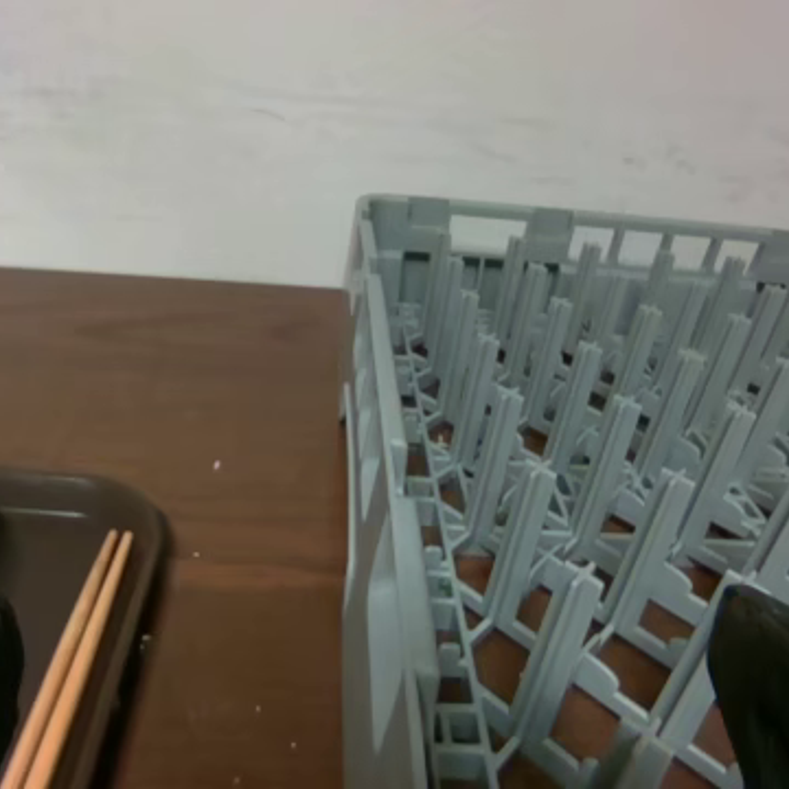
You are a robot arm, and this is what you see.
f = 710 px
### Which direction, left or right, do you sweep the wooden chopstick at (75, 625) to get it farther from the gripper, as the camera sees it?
left

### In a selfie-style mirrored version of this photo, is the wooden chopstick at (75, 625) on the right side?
yes

